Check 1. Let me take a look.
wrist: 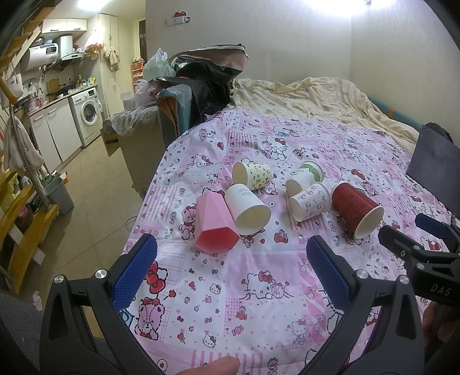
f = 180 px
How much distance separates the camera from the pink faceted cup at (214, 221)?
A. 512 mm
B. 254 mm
B
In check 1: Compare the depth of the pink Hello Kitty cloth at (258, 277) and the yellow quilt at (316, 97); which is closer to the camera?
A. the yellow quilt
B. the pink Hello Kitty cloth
B
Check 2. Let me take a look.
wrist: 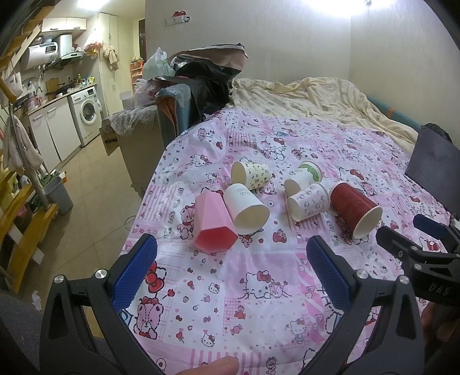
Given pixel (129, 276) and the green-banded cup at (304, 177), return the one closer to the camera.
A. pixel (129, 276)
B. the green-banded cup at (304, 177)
A
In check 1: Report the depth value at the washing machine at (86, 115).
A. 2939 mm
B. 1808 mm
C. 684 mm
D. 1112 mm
B
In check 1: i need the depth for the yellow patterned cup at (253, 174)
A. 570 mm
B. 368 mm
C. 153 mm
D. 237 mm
B
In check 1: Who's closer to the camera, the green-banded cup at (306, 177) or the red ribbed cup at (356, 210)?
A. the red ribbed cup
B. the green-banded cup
A
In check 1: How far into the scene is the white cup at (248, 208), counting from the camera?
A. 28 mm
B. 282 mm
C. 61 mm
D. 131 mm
B
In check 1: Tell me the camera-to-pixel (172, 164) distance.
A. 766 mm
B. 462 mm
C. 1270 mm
B
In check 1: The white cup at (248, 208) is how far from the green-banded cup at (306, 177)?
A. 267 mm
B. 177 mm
B
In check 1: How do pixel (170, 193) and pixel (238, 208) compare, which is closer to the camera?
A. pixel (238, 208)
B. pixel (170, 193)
A
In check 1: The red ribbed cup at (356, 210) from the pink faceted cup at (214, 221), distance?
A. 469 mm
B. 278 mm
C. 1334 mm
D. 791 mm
B
